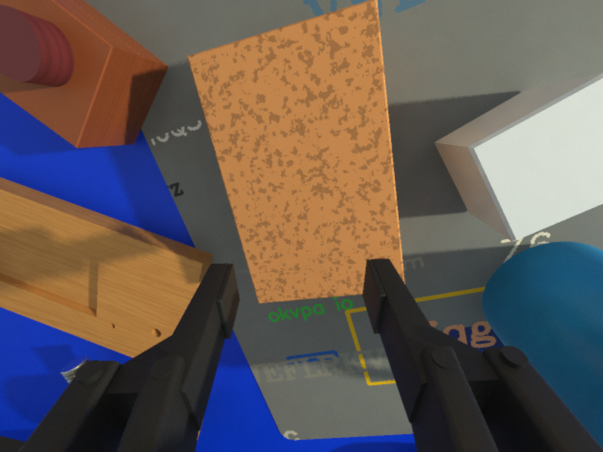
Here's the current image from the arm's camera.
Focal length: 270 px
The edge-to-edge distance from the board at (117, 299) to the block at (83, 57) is 5.9 cm.
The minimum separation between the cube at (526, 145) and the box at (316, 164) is 2.9 cm.
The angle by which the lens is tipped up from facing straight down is 21°.
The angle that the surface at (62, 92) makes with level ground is 0°.
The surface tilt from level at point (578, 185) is 0°.
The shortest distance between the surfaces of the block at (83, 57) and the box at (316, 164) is 3.7 cm.
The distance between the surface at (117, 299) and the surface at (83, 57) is 16.2 cm.
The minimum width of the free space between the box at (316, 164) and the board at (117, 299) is 4.5 cm.
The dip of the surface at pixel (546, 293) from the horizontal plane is 90°.
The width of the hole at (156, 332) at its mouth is 0.8 cm.
